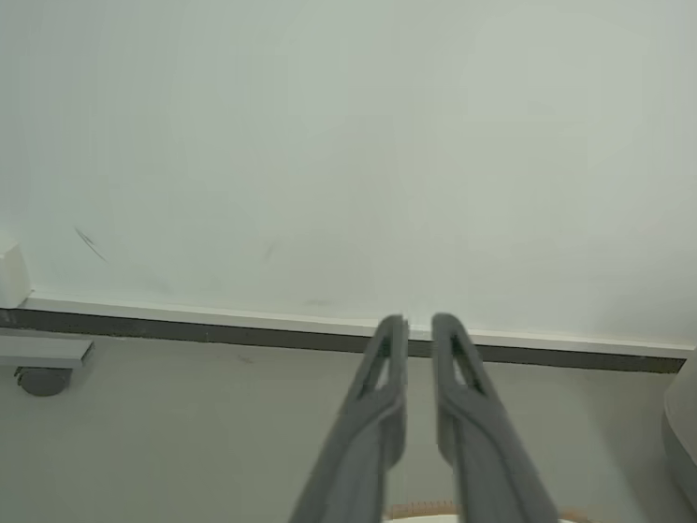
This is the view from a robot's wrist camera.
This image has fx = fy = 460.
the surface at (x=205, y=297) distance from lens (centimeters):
76.9
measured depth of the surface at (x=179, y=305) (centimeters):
77.6
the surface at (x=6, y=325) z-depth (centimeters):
77.1
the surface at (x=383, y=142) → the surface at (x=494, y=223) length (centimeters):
21.0
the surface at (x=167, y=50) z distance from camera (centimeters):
59.3
